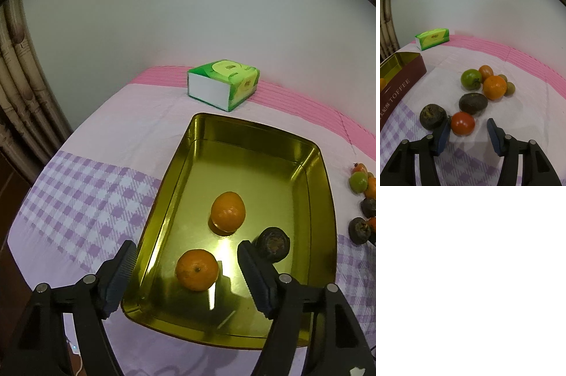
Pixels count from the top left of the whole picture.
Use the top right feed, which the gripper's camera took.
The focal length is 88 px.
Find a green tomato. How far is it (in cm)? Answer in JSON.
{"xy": [471, 79], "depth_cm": 13.9}
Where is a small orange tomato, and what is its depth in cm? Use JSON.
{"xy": [486, 71], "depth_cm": 15.2}
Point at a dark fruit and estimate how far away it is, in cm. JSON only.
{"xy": [432, 116], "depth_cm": 10.3}
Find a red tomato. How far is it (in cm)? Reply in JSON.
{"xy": [463, 123], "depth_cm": 10.0}
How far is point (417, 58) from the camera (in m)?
0.15
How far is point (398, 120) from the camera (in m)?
0.12
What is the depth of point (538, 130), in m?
0.11
